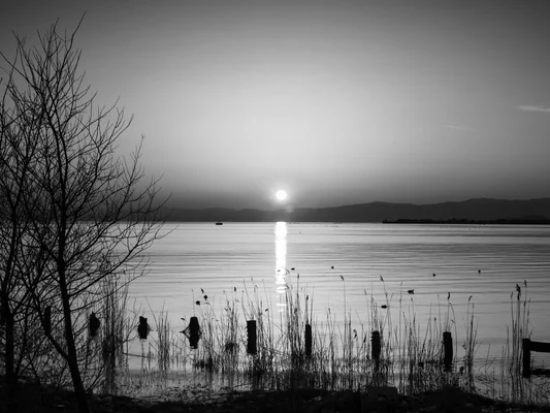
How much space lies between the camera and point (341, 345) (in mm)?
19677

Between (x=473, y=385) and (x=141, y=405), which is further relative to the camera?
(x=473, y=385)

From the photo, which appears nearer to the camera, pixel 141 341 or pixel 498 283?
pixel 141 341

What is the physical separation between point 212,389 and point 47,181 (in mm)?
7471

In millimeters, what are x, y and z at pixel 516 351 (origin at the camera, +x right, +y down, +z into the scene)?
(7527, 4521, 17388)

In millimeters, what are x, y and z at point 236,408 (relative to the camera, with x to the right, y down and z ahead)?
(-739, 3913, 10922)

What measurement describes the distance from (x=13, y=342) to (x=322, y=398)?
5.95 metres

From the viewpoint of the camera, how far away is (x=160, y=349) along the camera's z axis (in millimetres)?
18027

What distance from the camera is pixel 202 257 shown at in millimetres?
67743

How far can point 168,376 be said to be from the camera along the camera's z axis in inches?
630

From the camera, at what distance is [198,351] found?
18.5m

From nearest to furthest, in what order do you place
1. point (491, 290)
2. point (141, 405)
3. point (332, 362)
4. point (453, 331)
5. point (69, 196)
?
point (69, 196) < point (141, 405) < point (332, 362) < point (453, 331) < point (491, 290)

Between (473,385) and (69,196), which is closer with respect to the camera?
(69,196)

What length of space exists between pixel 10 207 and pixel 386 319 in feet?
62.0

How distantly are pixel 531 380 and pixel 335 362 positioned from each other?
534 cm

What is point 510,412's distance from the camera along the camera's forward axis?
452 inches

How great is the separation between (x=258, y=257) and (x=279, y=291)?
36429 mm

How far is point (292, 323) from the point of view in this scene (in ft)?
50.3

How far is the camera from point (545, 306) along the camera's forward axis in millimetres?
29184

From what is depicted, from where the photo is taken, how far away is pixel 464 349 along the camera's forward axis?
1858cm

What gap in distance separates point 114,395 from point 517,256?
6273 cm

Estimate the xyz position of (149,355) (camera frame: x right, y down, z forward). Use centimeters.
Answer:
(-403, 478, 1810)

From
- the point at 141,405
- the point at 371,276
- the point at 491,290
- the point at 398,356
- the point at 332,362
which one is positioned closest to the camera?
the point at 141,405
